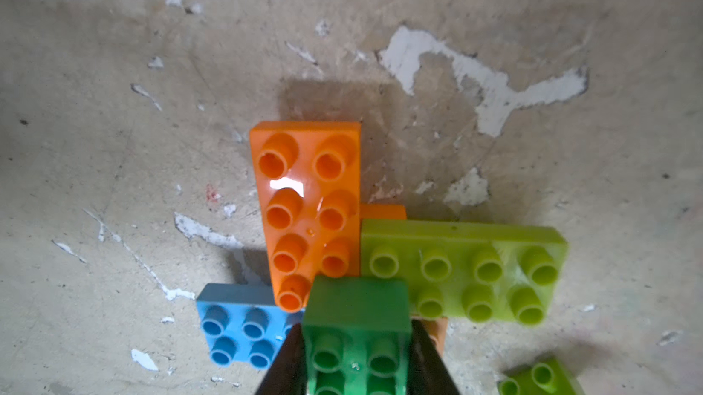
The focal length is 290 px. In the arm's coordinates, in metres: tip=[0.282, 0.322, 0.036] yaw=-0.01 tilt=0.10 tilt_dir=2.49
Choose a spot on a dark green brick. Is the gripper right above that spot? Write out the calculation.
Dark green brick: at (358, 309)
Spot straight below the gripper: (353, 338)
Gap right in the image ~ 0.002 m
Gap up in the image ~ 0.015 m
Image right, in the arm's axes = (cos(yaw), sin(yaw)) = (cos(-0.01), sin(-0.01)) = (1.000, -0.010)
Image up, in the arm's axes = (-sin(yaw), cos(yaw)) = (0.010, 1.000)
Move = gap right * image right + gap up * image up = 0.002 * (1.000, -0.010) + 0.015 * (0.010, 1.000) = (0.002, 0.015) m
Goal = tip + move = (0.282, 0.322) + (0.002, 0.015) = (0.284, 0.337) m
Length of the move = sqrt(0.002**2 + 0.015**2) = 0.015 m
Lined up (within 0.02 m)? 0.015 < 0.02, so yes
